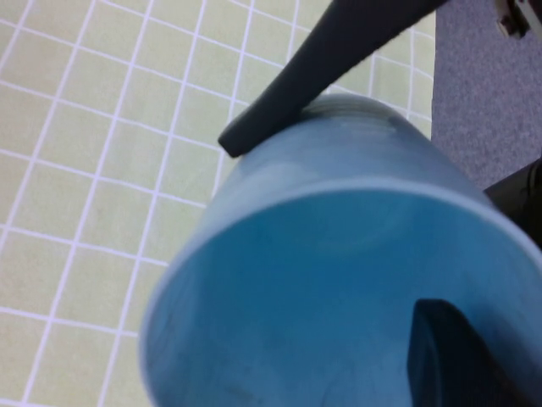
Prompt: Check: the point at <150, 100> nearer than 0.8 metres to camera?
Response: Yes.

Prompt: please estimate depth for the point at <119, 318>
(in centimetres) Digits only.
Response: 28.5

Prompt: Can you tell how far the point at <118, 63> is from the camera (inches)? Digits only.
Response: 13.3

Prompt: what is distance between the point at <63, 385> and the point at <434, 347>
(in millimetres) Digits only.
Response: 225

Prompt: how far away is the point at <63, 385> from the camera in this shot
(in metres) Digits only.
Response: 0.265

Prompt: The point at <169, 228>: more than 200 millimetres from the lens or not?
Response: Yes.

